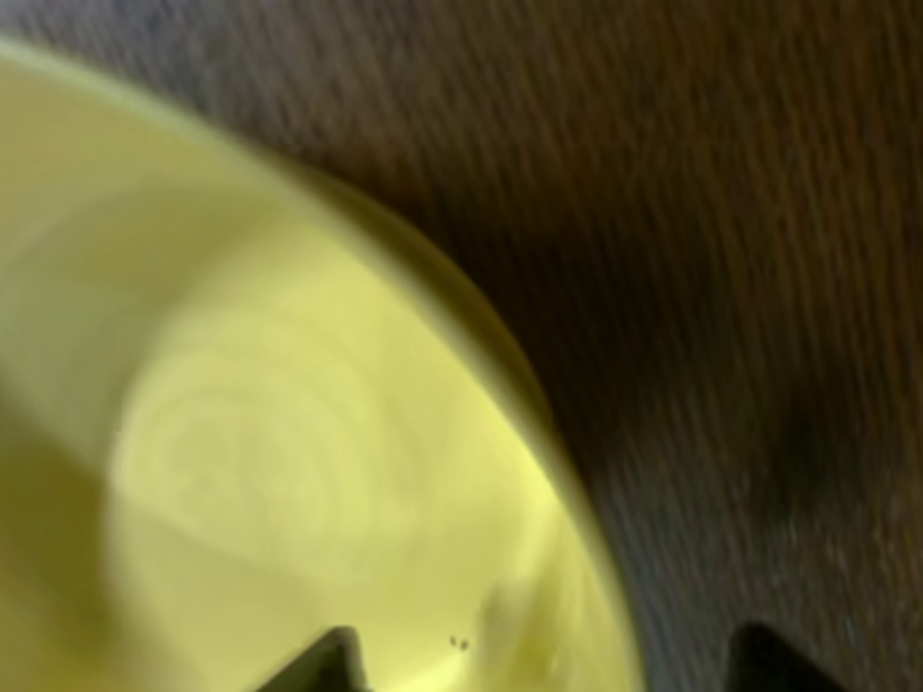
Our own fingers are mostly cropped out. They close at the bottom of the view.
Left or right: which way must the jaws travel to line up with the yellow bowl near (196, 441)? I'm going with left.
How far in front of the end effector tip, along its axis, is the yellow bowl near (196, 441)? Roughly 0.031 m.
